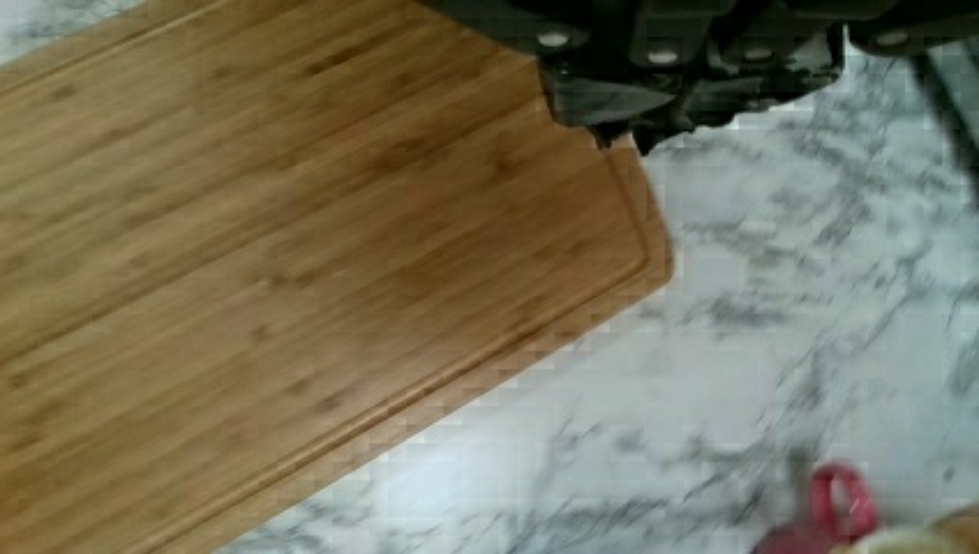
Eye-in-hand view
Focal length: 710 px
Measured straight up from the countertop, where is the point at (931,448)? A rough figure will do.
~0 mm
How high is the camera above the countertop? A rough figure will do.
~410 mm
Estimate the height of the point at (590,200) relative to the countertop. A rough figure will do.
~15 mm
